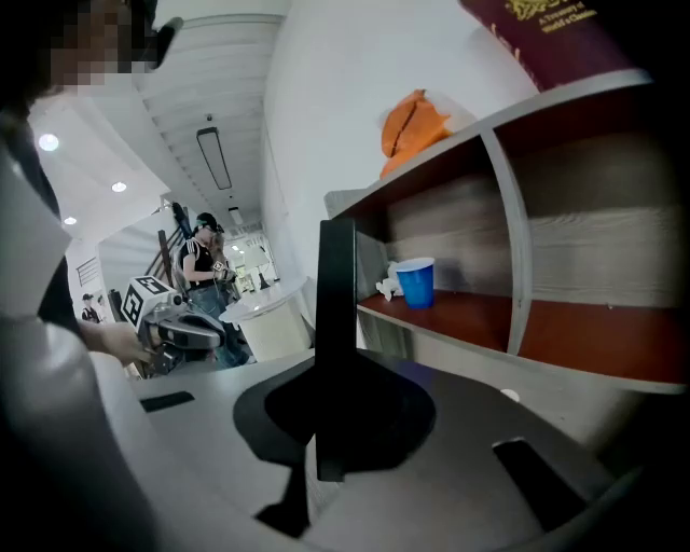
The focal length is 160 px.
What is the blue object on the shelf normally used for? It is a cup, normally used for holding drinks.
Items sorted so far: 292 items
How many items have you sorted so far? I have sorted 292 items so far.
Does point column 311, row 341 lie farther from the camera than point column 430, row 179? yes
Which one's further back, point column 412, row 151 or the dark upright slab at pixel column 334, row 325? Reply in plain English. Of point column 412, row 151 and the dark upright slab at pixel column 334, row 325, the camera is farther from point column 412, row 151.
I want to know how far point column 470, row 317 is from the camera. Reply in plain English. Point column 470, row 317 sits 0.192 m from the camera.
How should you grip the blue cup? Gently by its sides, without squeezing.
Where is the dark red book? The dark red book is on top of the shelving unit.
